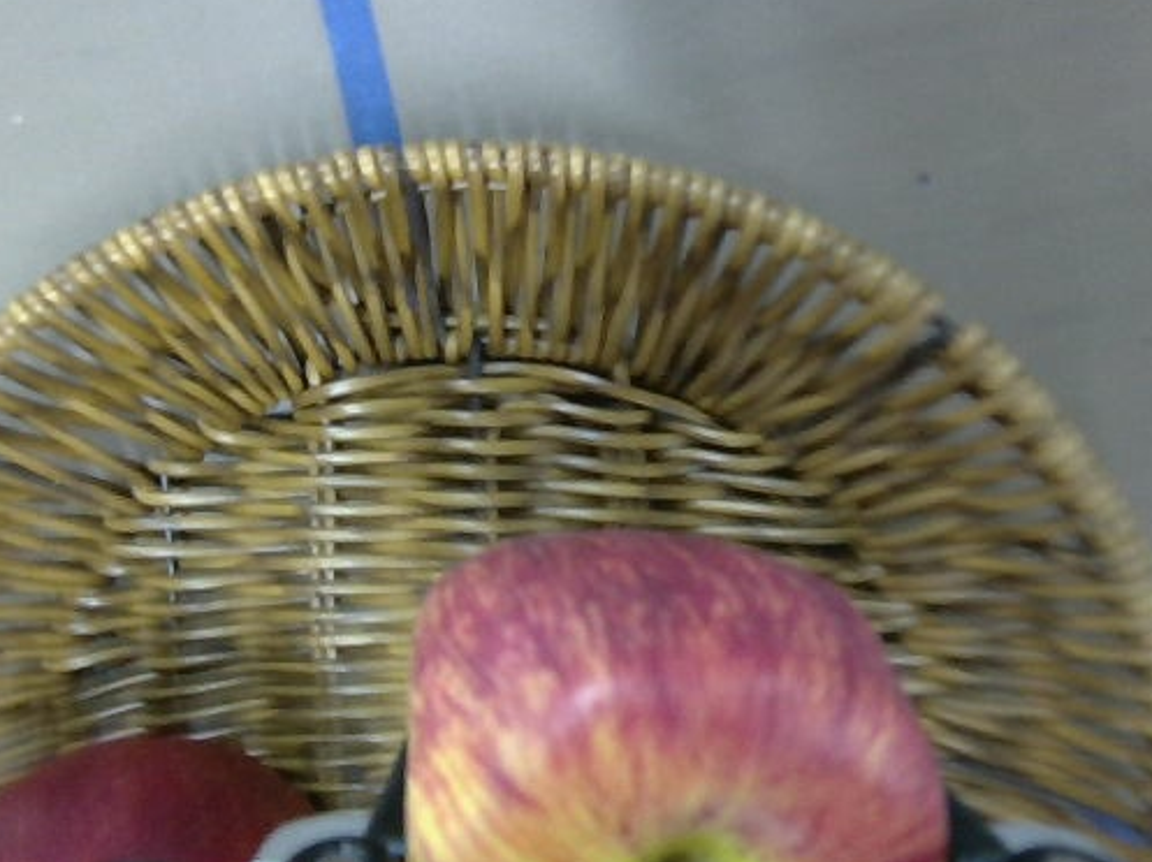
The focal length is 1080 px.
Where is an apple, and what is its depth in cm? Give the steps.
Location: (673, 765)
Opposite edges: (409, 749), (932, 749)
Size in pixels = 932 - 409 = 523 px
True size: about 5.6 cm
Distance from the camera = focal length * true size / size in pixels = 1080 * 5.6 / 523 = 11.6 cm
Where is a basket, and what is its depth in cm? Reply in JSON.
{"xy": [170, 503], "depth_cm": 21.8}
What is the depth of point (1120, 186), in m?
0.208
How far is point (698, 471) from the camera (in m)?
0.214
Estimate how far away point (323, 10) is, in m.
0.210
